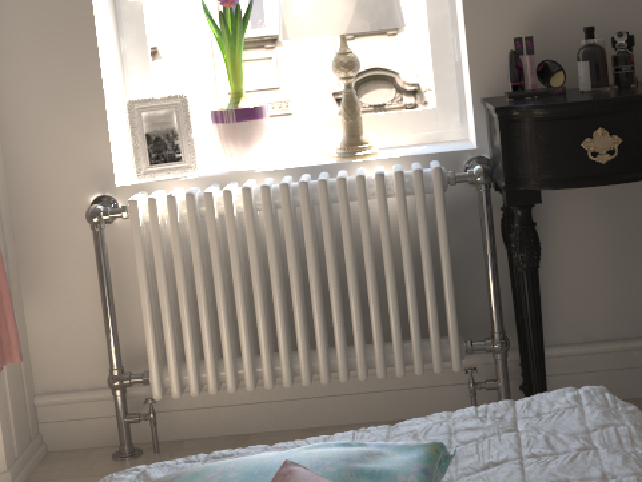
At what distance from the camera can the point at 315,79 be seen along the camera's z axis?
10.7 ft

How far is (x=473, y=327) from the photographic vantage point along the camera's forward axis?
10.2ft

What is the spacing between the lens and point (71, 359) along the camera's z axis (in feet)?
10.5

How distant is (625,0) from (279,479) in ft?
7.34

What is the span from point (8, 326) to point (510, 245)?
1263 mm

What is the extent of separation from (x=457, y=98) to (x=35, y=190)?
1.17 metres

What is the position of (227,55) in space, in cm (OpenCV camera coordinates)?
(-25, -49, 310)

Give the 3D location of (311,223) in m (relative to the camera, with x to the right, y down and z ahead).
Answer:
(-0.02, -0.04, 2.93)

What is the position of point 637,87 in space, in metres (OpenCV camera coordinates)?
(0.75, -0.37, 2.78)

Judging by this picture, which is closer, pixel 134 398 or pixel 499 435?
pixel 499 435

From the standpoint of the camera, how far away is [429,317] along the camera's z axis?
296 centimetres

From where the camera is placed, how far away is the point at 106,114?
3.07m

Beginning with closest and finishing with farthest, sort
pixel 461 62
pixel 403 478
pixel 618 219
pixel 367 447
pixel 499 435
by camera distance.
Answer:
pixel 403 478
pixel 367 447
pixel 499 435
pixel 618 219
pixel 461 62

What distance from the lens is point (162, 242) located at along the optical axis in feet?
9.71

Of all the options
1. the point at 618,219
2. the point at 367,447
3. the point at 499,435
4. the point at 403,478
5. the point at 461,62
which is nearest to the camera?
the point at 403,478

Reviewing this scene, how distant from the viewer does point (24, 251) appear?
3143 mm

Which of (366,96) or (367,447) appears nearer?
(367,447)

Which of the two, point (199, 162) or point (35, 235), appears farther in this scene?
point (199, 162)

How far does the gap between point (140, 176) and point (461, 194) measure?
2.77 feet

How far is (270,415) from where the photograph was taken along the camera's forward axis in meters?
3.18

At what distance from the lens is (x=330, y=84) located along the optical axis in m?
3.28

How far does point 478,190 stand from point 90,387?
1165 mm

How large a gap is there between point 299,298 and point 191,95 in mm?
718
